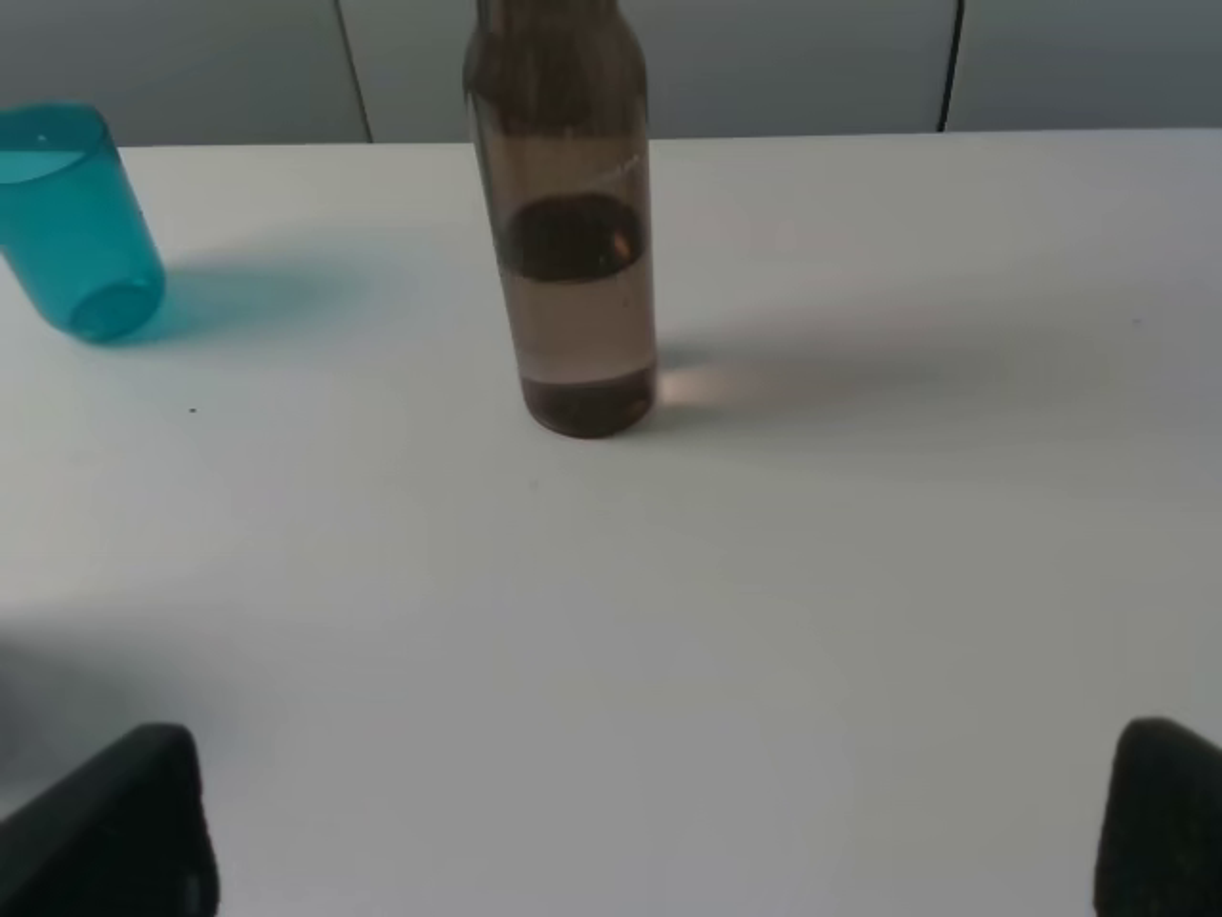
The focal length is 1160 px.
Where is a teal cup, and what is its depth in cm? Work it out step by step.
Pixel: (75, 222)
Opposite edges: (21, 107), (113, 338)
Apparent size = √((113 − 21)² + (338 − 107)²) = 249 px
Physical size ≈ 11.4 cm
Depth = focal length × physical size ÷ apparent size = 1160 × 11.4 ÷ 249 = 53.1 cm
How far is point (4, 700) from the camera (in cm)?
44.3
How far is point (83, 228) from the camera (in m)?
0.534
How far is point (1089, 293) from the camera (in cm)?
56.1
